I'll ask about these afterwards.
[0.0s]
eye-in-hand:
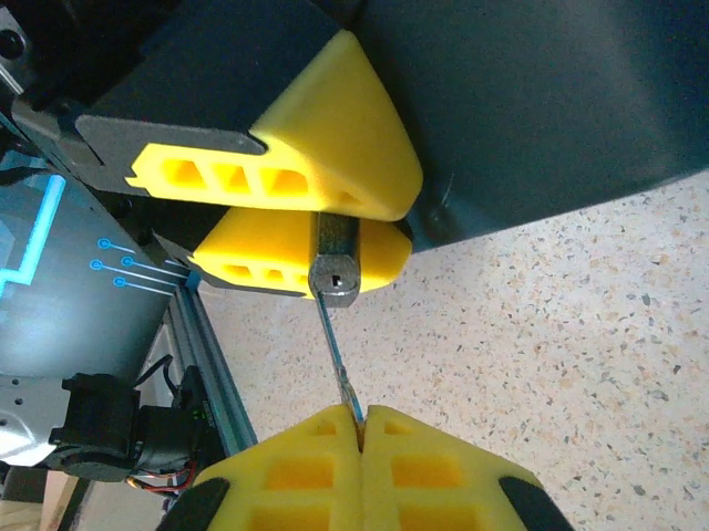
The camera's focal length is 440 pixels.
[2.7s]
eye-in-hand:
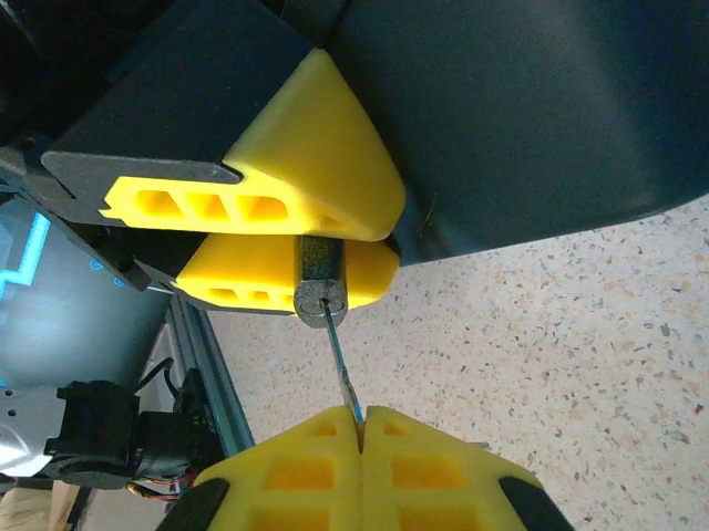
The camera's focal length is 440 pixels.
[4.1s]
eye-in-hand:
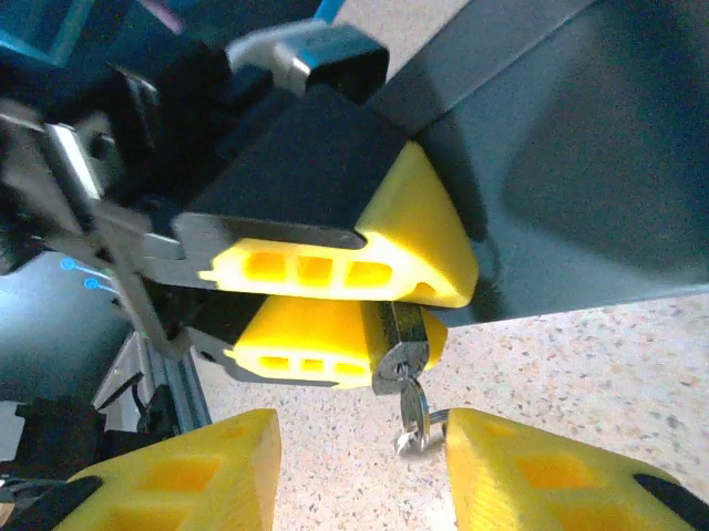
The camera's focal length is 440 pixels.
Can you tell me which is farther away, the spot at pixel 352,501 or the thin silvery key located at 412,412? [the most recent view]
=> The spot at pixel 352,501 is further.
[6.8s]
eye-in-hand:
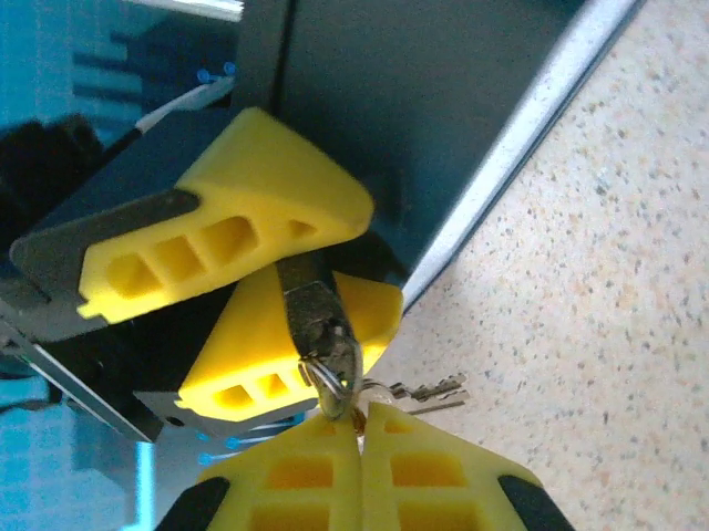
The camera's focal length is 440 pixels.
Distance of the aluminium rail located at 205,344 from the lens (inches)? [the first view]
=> Around 22.0 inches.
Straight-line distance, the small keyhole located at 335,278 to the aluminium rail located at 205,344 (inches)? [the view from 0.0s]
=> The distance is about 19.6 inches.
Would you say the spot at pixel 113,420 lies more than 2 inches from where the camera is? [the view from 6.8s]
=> Yep.
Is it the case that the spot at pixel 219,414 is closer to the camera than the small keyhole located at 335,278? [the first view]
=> Nope.
